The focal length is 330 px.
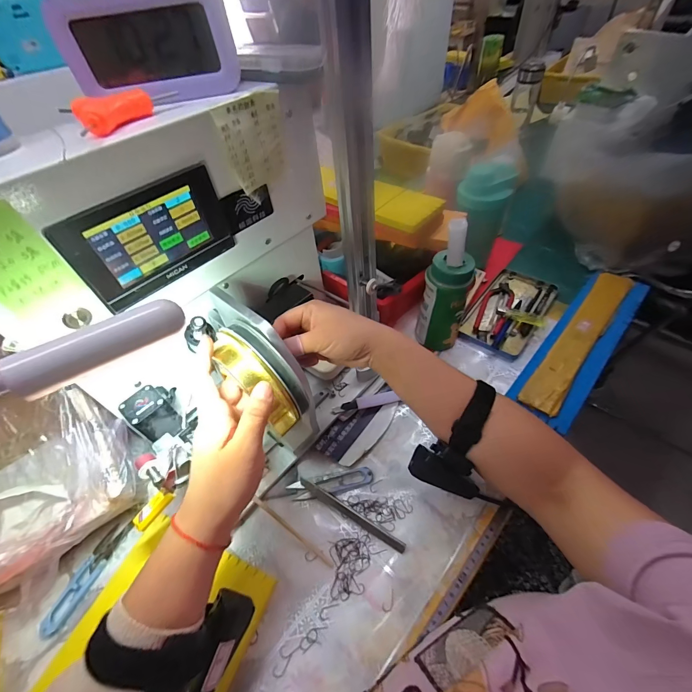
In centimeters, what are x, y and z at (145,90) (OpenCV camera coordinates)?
(-16.6, -21.2, 27.8)

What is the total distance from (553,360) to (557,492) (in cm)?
21.6

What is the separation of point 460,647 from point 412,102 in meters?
1.385

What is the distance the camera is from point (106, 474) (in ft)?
1.141

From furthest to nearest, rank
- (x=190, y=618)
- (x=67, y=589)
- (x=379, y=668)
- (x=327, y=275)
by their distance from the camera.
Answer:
(x=327, y=275)
(x=67, y=589)
(x=379, y=668)
(x=190, y=618)

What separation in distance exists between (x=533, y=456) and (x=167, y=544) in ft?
1.002

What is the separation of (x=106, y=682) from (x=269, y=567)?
16.3 cm

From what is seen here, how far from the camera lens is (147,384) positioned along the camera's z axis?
401mm

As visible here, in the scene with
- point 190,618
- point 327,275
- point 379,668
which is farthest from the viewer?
point 327,275

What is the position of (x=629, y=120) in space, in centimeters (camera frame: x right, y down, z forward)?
(60.3, -47.9, 71.3)

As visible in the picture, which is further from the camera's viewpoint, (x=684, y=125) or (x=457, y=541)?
(x=684, y=125)

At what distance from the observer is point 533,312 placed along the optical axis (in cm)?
52.7

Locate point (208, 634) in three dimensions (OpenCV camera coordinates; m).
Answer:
(-0.105, 0.219, 0.254)

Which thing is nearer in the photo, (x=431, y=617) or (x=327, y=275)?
(x=431, y=617)

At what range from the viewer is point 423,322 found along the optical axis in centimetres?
49.9

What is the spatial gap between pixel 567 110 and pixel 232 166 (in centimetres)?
78.3

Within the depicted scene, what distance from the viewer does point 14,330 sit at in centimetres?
25.7

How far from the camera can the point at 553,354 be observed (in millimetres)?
452

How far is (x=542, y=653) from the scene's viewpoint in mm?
224

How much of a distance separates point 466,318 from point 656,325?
60.8cm

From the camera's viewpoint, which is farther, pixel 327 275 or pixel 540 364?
pixel 327 275

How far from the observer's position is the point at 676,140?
0.612 metres

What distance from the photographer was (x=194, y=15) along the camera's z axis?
10.67 inches
